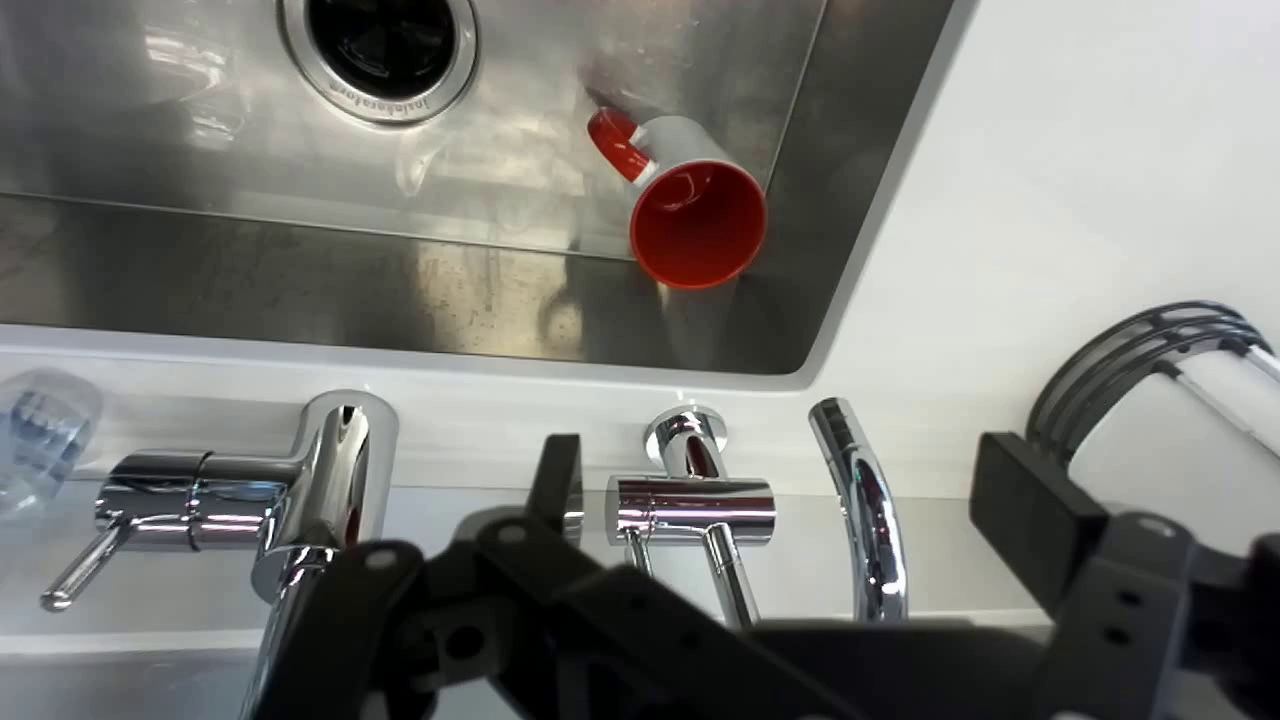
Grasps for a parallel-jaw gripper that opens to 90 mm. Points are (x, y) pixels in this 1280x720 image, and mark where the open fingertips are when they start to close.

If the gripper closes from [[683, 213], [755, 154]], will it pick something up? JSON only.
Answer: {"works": true}

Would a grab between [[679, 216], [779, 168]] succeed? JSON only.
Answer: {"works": true}

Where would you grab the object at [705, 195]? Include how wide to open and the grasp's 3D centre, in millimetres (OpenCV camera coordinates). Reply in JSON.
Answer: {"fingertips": [[617, 192], [755, 158]], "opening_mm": 90, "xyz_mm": [26, -119, 462]}

